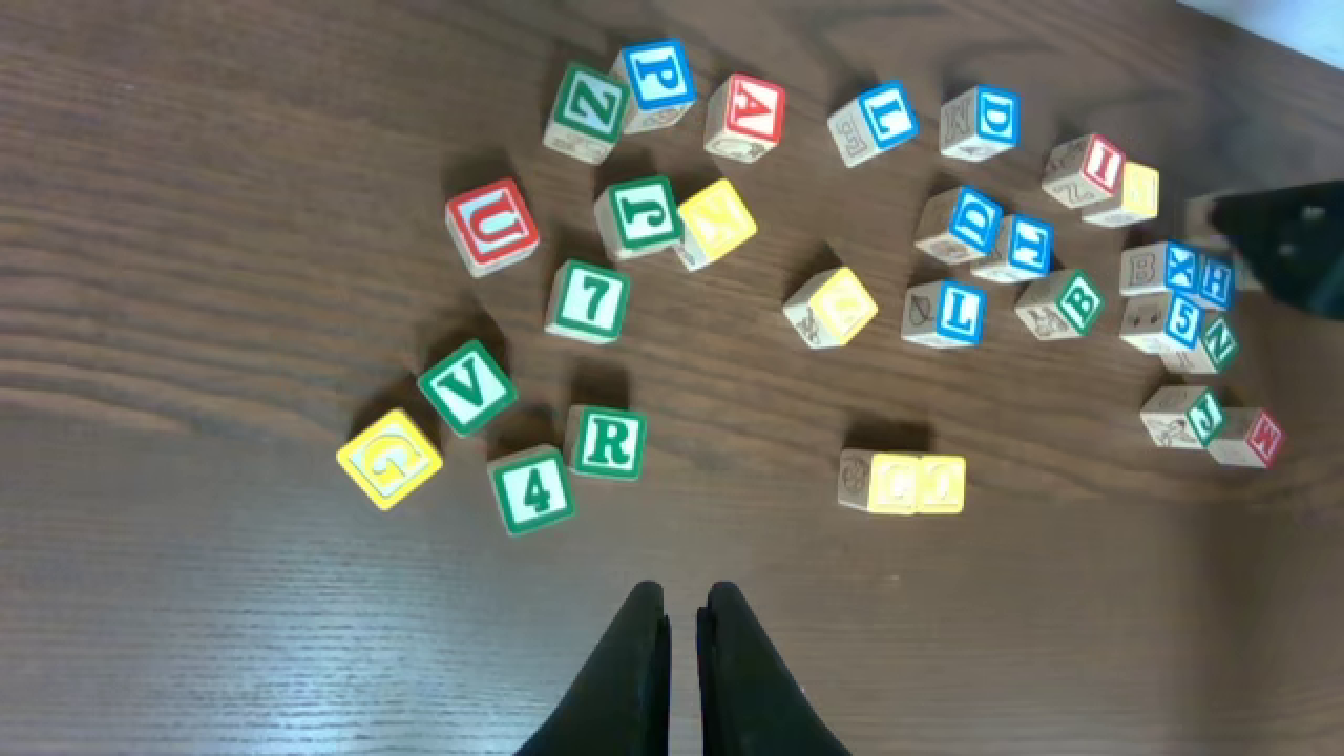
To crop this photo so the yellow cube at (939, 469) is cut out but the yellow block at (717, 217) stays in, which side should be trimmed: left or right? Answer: right
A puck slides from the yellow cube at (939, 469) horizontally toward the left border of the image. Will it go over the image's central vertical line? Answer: yes
